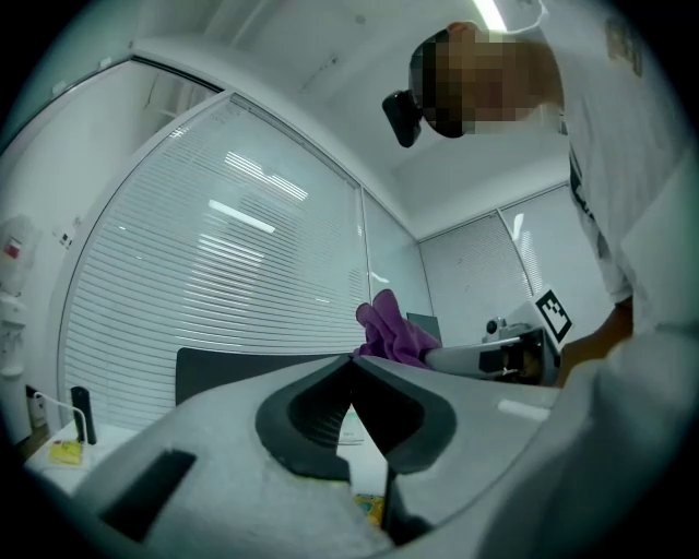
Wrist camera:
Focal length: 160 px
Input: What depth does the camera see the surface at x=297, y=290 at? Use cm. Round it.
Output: 66
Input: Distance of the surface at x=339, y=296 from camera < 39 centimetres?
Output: no
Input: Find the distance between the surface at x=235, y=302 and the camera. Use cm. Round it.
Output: 47
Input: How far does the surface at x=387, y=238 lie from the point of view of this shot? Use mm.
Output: 1505
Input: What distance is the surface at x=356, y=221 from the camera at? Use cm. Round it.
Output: 120
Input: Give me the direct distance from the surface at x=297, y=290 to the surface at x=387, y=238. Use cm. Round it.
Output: 110
